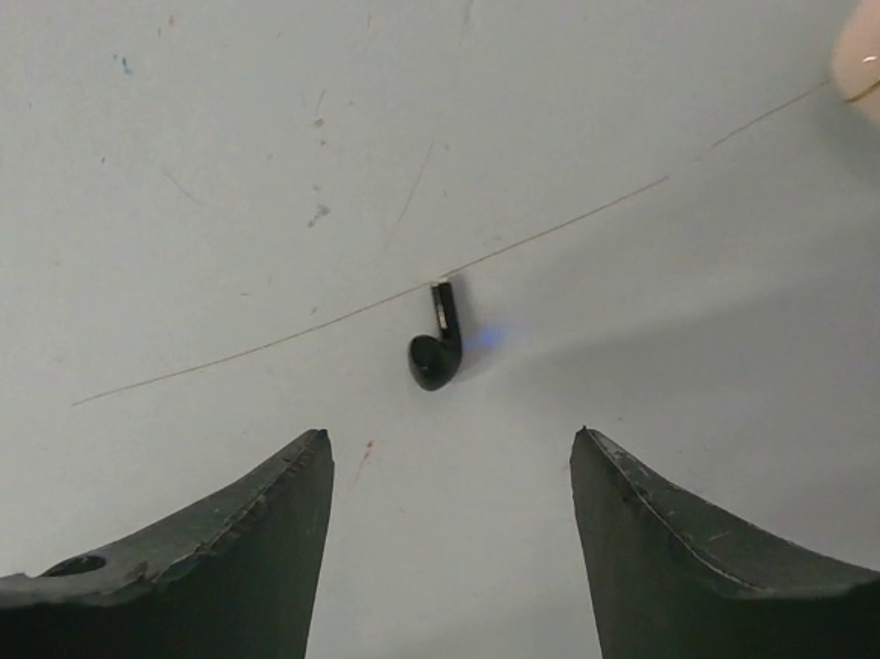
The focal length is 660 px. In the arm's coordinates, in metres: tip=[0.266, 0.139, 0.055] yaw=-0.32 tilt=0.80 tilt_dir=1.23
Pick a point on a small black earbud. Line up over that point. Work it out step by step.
Small black earbud: at (431, 350)
Spot straight below the gripper: (448, 412)
Offset right in the image: about -0.005 m
Offset up in the image: about 0.018 m
Image right, in the arm's axes = (cos(yaw), sin(yaw)) = (cos(-0.32), sin(-0.32)) = (0.949, -0.315)
Image up, in the arm's axes = (-sin(yaw), cos(yaw)) = (0.315, 0.949)
Move = offset right * image right + offset up * image up = -0.005 * (0.949, -0.315) + 0.018 * (0.315, 0.949) = (0.001, 0.019) m
Target = tip + move = (0.266, 0.139) + (0.001, 0.019) = (0.267, 0.158) m
Length of the move = sqrt(0.001^2 + 0.019^2) = 0.019 m
Already lined up (within 0.02 m)? 0.019 < 0.02, so yes
